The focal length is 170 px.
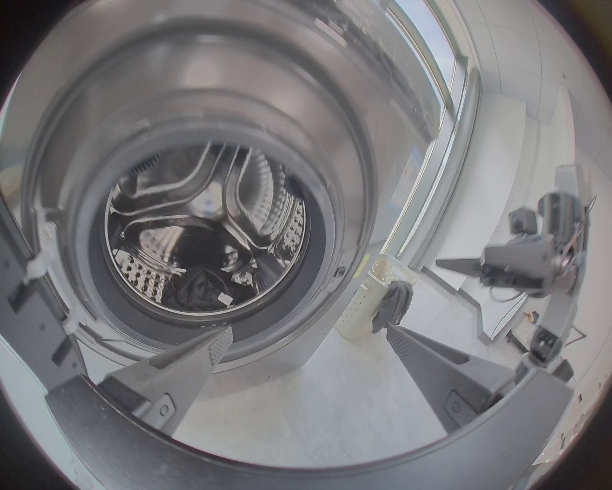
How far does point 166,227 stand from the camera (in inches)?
13.77

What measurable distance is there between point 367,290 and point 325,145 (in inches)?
22.88

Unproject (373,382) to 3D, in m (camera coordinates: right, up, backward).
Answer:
(0.282, -0.572, -0.533)

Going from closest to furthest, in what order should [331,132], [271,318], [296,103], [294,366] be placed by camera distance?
[296,103] < [331,132] < [271,318] < [294,366]

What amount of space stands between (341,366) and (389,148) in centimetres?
74.0

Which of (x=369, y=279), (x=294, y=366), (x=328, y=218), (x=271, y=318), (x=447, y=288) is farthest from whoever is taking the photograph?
(x=447, y=288)

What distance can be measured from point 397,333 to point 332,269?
7.81 inches

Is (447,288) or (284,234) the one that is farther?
(447,288)

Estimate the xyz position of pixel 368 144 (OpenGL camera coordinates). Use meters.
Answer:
(0.073, 0.117, -0.168)

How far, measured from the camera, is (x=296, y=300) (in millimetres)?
282

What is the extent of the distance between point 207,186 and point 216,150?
0.086 meters

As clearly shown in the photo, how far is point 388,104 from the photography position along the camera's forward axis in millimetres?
146

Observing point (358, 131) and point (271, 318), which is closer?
point (358, 131)

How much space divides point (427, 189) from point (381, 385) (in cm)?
180.9

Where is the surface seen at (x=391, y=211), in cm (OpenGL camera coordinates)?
(15.2, 5.9, -27.1)

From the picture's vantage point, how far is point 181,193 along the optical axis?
12.53 inches

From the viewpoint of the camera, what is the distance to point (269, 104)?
0.348 feet

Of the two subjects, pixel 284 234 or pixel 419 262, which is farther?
pixel 419 262

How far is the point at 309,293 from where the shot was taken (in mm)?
273

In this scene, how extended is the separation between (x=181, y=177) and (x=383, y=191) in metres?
0.409

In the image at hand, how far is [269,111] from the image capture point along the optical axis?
110 millimetres

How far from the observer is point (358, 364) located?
60.7 cm

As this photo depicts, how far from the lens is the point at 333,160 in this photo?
0.546ft
